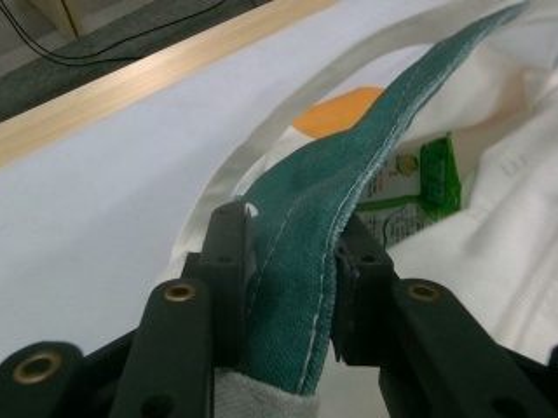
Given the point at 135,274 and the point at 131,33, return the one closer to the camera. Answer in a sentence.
Between the point at 135,274 and the point at 131,33, the lens is nearest to the point at 135,274.
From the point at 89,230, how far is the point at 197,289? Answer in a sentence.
The distance separating the point at 89,230 and the point at 197,289 is roughly 25.0 cm.
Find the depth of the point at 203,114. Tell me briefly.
The camera depth at the point at 203,114 is 35.2 cm.
